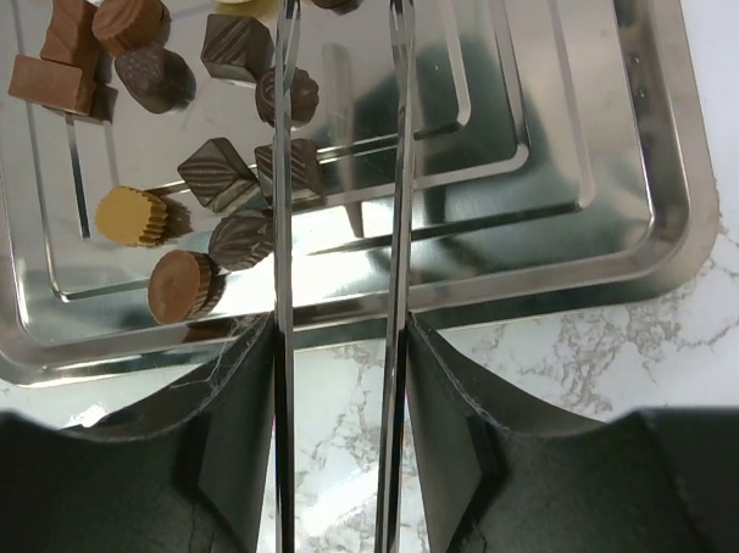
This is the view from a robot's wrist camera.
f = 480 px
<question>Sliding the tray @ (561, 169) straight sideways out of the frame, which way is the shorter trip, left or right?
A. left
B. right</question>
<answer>B. right</answer>
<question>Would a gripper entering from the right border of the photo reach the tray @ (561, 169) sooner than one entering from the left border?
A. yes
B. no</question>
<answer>A. yes</answer>
